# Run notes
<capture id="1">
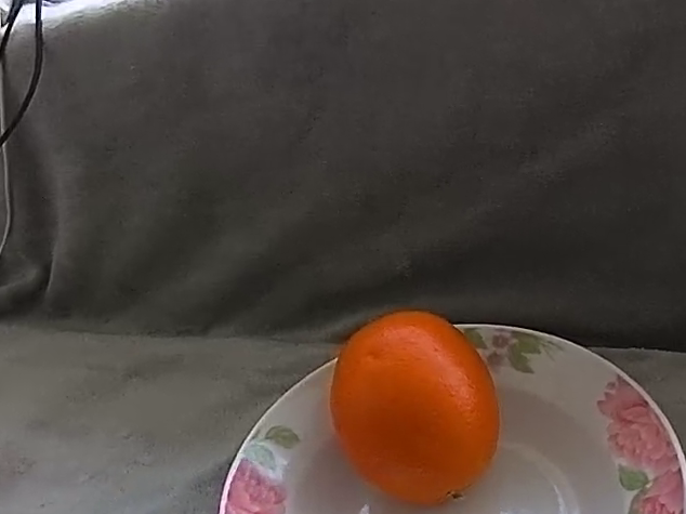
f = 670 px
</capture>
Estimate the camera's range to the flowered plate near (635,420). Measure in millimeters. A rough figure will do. 243
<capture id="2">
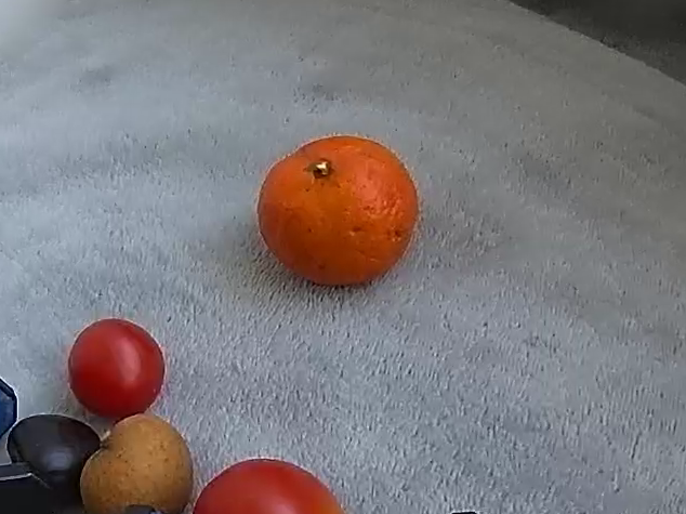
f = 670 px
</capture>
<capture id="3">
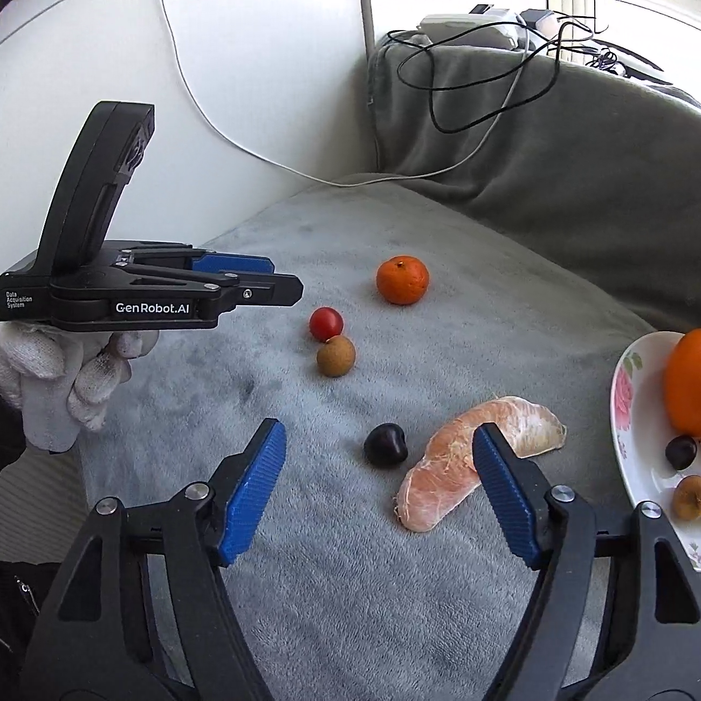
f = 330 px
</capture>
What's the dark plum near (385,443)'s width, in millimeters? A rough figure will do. 24
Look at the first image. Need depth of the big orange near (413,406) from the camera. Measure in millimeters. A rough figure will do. 239
